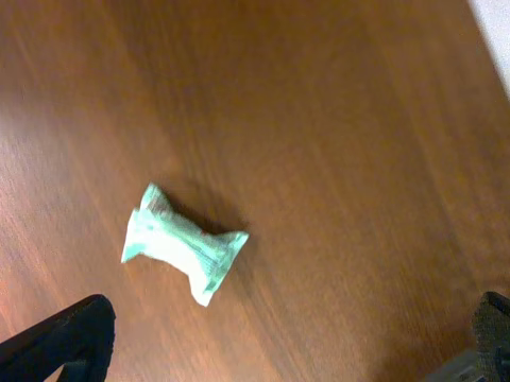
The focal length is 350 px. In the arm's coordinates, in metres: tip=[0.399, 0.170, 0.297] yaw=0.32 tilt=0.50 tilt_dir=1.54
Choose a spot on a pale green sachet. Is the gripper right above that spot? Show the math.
Pale green sachet: at (165, 237)
Spot straight below the gripper: (256, 223)
Offset right in the image ≈ -0.091 m
Offset up in the image ≈ -0.009 m
Image right, in the arm's axes = (cos(yaw), sin(yaw)) = (cos(0.32), sin(0.32)) = (0.949, 0.315)
Image up, in the arm's axes = (-sin(yaw), cos(yaw)) = (-0.315, 0.949)
Move = offset right × image right + offset up × image up = -0.091 × (0.949, 0.315) + (-0.009) × (-0.315, 0.949) = (-0.084, -0.037) m
Goal = tip + move = (0.399, 0.170) + (-0.084, -0.037) = (0.315, 0.133) m
Distance to move = √((-0.084)² + (-0.037)²) = 0.092 m
Lined up (within 0.02 m)? 0.092 ≥ 0.02, so no
